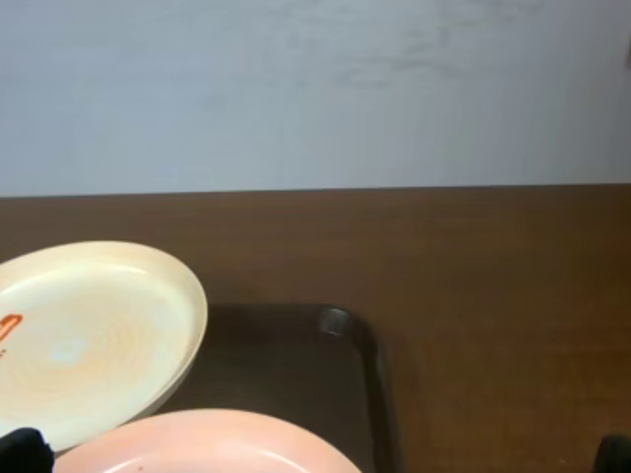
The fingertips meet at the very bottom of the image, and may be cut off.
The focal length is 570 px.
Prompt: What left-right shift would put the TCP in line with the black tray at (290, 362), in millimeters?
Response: 20 mm to the left

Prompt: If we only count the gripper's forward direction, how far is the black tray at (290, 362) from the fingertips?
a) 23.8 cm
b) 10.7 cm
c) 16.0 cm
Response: a) 23.8 cm

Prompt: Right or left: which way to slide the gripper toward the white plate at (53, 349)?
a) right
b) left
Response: b) left

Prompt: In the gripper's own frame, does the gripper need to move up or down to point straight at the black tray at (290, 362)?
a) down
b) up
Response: a) down

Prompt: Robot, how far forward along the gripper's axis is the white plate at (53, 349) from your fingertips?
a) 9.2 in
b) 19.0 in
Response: a) 9.2 in

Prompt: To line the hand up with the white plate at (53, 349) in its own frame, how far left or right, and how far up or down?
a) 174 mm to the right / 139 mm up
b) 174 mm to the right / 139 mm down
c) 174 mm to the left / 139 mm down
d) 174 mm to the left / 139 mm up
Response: c) 174 mm to the left / 139 mm down

